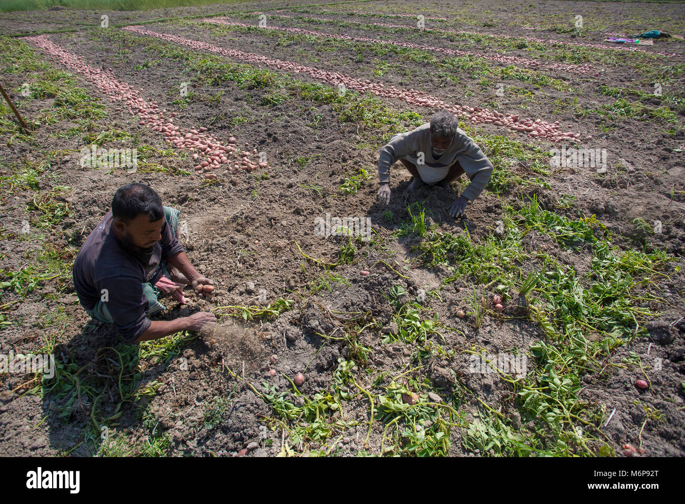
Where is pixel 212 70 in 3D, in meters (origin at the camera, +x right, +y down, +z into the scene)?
(-2.78, -3.88, 7.46)

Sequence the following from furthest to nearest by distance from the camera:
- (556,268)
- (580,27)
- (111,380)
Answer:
(580,27) → (556,268) → (111,380)

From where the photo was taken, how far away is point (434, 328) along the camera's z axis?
299 cm

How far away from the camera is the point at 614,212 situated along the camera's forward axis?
398cm

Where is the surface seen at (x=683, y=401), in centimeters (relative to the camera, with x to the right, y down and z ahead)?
(243, 107, 248)

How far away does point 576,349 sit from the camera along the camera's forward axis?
2818mm

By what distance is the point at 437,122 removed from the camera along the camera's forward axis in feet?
11.4

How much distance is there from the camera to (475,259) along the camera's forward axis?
11.5 ft

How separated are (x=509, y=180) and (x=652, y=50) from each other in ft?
24.8

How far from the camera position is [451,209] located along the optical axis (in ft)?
12.8

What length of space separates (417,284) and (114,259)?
2.44 metres

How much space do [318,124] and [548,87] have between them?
464cm

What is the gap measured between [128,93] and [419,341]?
23.7ft

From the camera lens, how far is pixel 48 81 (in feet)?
23.5

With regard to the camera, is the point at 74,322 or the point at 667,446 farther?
the point at 74,322

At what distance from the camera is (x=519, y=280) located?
11.1 feet

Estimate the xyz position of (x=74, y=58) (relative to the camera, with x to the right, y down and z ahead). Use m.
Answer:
(-6.54, -4.73, 8.51)

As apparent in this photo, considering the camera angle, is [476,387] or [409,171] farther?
[409,171]

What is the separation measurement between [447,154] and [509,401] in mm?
2530

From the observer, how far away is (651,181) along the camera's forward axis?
14.5 ft

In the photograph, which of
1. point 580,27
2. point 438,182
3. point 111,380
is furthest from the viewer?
point 580,27

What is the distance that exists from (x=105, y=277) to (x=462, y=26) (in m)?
12.2

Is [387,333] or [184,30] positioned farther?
[184,30]
